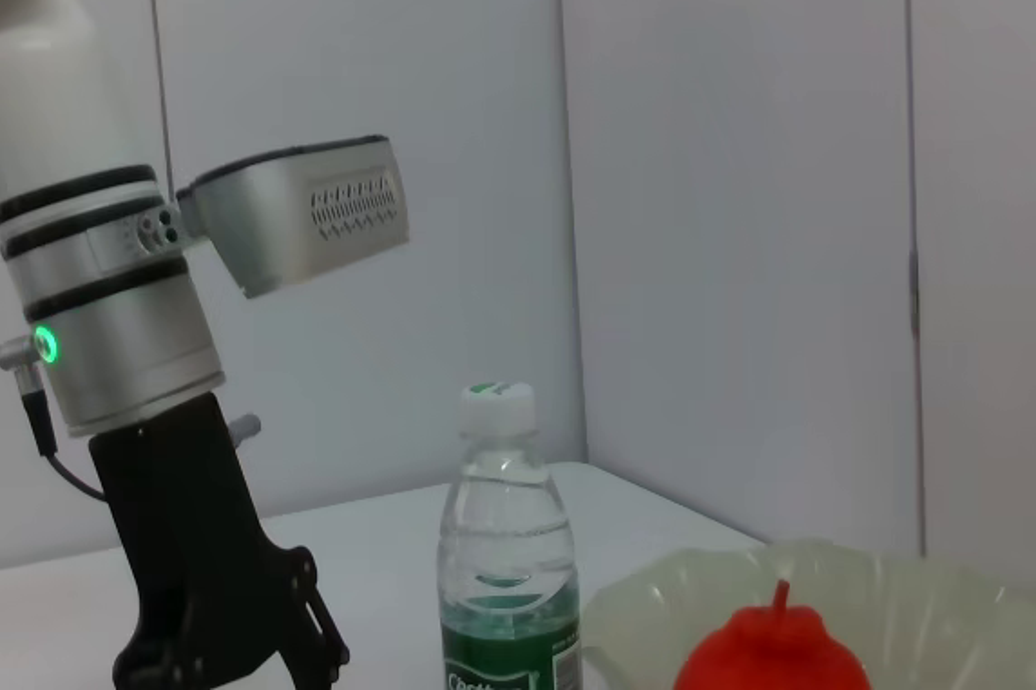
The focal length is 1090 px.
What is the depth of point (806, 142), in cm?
68.5
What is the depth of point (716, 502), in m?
0.813
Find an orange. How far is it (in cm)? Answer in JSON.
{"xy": [777, 656], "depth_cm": 45.8}
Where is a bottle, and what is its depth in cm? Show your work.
Pixel: (506, 564)
Opposite edges: (439, 540), (571, 535)
Size in pixels = sqrt((571 - 439)**2 + (540 - 535)**2) = 132 px
Actual size ~ 5.6 cm
Distance from the camera = focal length * actual size / size in pixels = 1090 * 5.6 / 132 = 46.2 cm
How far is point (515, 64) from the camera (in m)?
0.954
